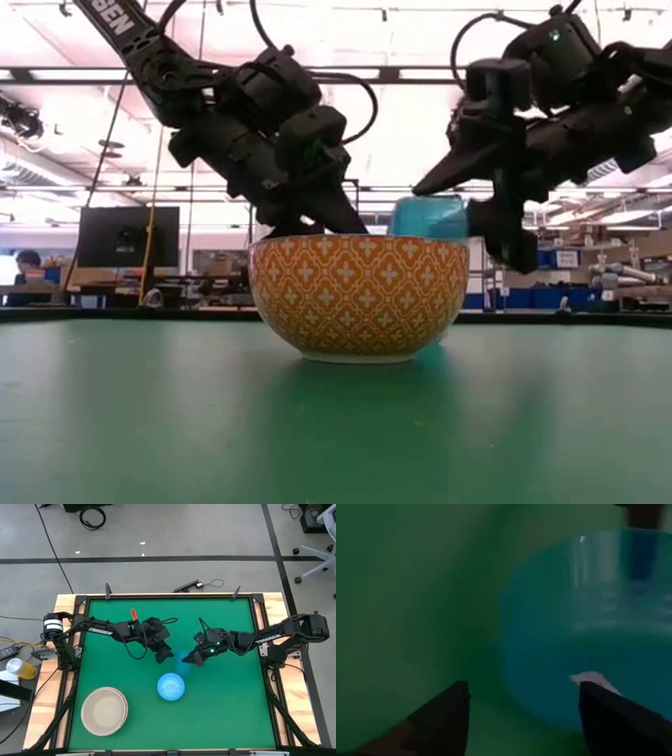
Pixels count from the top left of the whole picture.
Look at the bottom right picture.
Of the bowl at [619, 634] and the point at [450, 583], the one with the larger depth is the point at [450, 583].
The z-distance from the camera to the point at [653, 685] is 124 mm.
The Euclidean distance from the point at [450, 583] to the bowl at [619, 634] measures 116 mm.
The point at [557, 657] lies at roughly 121 mm from the camera.
